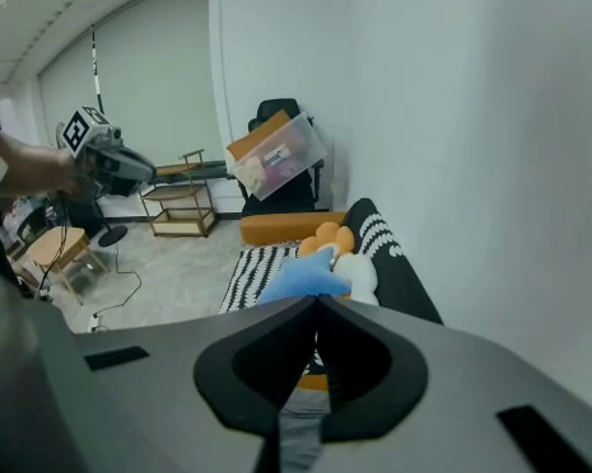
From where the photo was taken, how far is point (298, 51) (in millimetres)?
1026

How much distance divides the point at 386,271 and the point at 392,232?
164 mm

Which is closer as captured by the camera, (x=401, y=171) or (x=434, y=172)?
(x=434, y=172)

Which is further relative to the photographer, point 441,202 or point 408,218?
point 408,218

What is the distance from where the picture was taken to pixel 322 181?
158.4 centimetres

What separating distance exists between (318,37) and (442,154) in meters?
1.430

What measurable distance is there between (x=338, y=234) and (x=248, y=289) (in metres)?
0.456

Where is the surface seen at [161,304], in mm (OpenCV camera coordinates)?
(-930, 489, 1207)

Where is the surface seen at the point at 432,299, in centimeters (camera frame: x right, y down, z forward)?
(32.4, 16.6, 39.7)

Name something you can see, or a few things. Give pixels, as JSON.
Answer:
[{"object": "grey shorts", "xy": [293, 438]}]

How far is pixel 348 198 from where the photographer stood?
1409mm

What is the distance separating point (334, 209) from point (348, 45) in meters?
1.278

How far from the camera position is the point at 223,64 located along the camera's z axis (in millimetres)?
1134

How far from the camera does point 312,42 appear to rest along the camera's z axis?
972 mm

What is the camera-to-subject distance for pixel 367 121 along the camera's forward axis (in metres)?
0.789

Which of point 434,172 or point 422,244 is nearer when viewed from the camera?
point 434,172

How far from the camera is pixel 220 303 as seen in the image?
1.218 m

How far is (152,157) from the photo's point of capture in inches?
68.64
